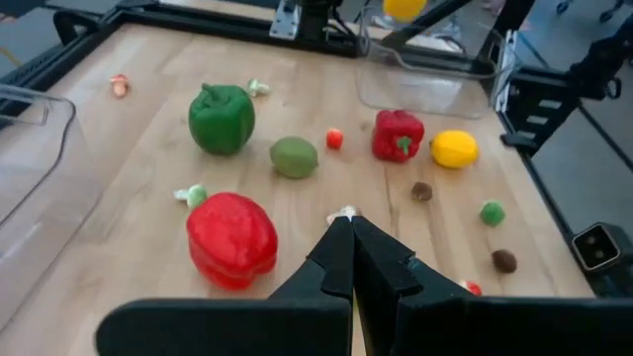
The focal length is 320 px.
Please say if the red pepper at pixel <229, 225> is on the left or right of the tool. Easy: left.
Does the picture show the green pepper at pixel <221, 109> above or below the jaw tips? In the picture, the green pepper at pixel <221, 109> is above the jaw tips.
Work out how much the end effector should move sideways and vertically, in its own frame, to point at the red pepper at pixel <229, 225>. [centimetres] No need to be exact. Go 9 centimetres to the left and 7 centimetres down.
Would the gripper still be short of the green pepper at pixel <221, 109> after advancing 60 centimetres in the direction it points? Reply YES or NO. NO
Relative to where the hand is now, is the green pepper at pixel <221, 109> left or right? The green pepper at pixel <221, 109>? left.
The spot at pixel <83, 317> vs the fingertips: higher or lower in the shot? The spot at pixel <83, 317> is lower in the shot.
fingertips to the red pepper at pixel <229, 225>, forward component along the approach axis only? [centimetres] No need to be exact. 15 centimetres ahead.
